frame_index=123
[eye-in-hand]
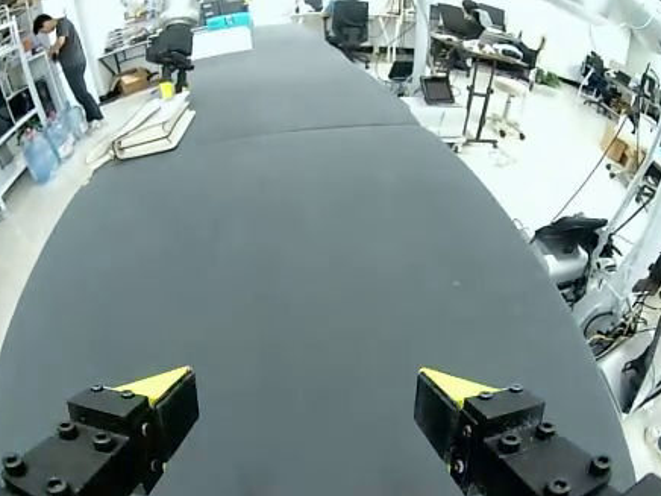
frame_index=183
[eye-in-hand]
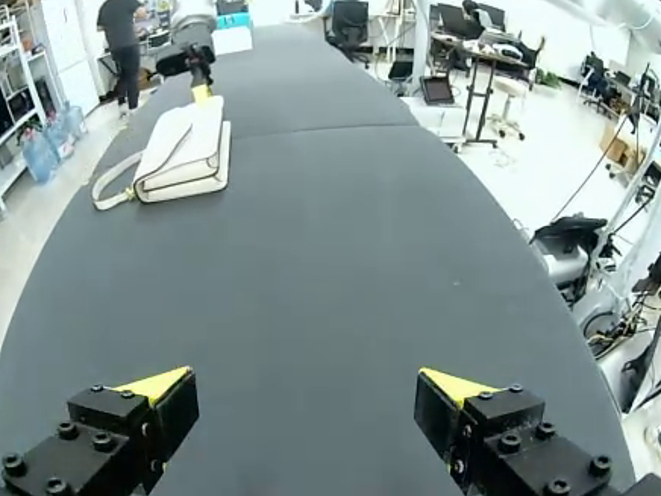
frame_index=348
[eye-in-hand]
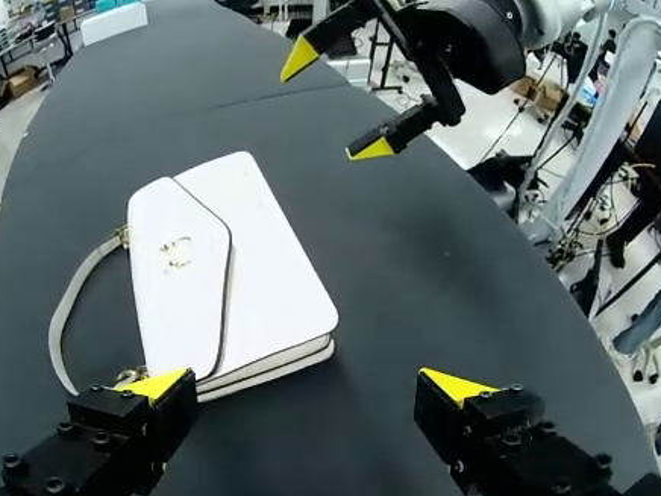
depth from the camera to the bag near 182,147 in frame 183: 0.421 m
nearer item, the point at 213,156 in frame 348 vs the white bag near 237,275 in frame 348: the white bag near 237,275 in frame 348
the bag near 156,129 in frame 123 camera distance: 0.527 m
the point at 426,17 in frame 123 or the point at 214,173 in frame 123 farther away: the point at 426,17 in frame 123
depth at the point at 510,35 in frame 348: 0.142 m
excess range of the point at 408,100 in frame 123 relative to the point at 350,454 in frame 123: 1.746 m
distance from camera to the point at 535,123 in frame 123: 2.836 m
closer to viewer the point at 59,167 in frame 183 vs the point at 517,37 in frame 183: the point at 59,167 in frame 183
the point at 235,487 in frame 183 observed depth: 0.181 m
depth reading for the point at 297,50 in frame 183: 1.195 m
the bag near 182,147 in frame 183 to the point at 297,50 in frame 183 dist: 1.050 m
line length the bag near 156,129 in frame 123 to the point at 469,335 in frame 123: 0.615 m
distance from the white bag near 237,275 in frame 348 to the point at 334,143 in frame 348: 0.275 m
